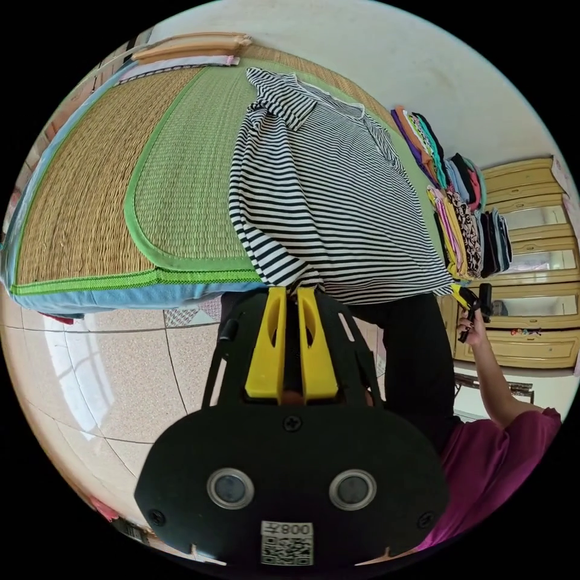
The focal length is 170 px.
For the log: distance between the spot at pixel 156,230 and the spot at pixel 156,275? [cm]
~7.1 cm

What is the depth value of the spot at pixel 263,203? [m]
It's 0.278 m away.

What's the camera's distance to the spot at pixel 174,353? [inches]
Estimated at 32.9 in.

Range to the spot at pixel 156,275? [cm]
20.0 cm or so.

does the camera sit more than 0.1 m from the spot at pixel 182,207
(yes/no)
yes

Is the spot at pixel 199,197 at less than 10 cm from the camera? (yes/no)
no

